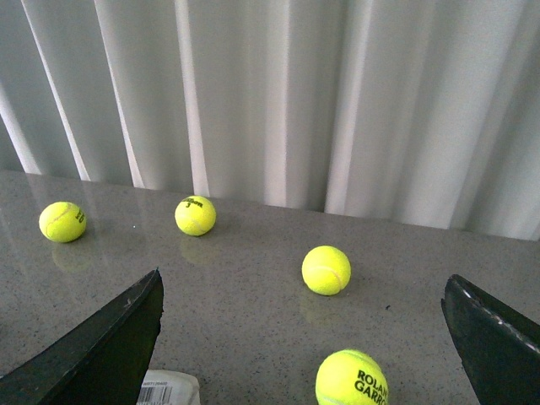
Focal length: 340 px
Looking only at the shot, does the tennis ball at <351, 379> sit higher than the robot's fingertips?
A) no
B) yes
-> A
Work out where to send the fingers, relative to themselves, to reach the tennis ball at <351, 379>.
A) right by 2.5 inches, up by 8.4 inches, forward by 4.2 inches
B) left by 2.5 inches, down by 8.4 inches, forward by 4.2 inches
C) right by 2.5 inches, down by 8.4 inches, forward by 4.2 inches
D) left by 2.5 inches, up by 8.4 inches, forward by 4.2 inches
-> C
